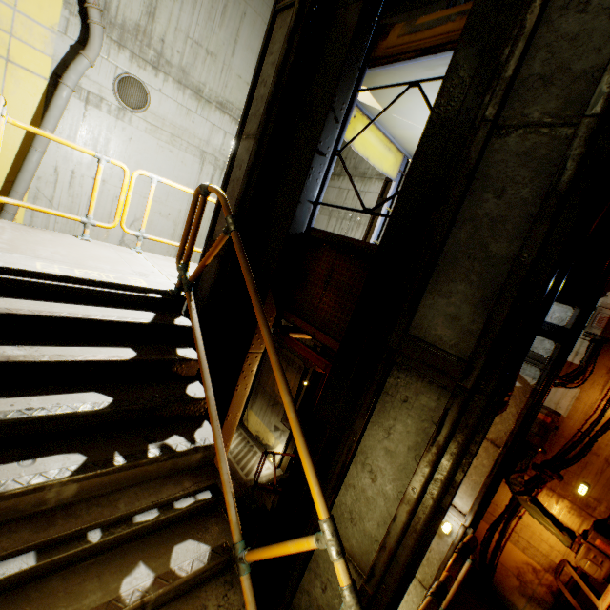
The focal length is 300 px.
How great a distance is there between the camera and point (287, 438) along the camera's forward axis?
11555 mm

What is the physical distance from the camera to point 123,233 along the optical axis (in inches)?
340

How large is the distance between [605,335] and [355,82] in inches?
264

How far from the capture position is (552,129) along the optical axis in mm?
1651

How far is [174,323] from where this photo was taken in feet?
11.3

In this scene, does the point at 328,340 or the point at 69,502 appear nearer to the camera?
the point at 69,502

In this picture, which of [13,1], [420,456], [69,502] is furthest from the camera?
[13,1]

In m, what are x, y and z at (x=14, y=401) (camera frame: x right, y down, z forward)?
(-2.13, 0.71, 2.24)

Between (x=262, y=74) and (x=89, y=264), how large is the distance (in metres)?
3.12

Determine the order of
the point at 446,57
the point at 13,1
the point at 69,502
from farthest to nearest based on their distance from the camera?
1. the point at 13,1
2. the point at 446,57
3. the point at 69,502

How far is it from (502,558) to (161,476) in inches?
324

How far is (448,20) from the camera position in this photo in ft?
9.64

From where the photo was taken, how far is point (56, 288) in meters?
2.93

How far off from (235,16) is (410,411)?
36.9ft

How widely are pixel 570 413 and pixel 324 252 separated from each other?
6646 mm

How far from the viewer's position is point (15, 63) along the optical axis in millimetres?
6301

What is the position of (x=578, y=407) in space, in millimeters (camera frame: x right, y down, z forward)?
(5634, 2114, 6293)

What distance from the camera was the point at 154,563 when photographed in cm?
220

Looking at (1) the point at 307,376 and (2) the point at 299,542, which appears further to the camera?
(1) the point at 307,376

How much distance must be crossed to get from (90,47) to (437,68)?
7.43 meters

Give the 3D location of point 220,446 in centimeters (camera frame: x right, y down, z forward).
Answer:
(-75, 126, 271)

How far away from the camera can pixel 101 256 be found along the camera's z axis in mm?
4184

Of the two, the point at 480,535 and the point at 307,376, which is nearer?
the point at 480,535
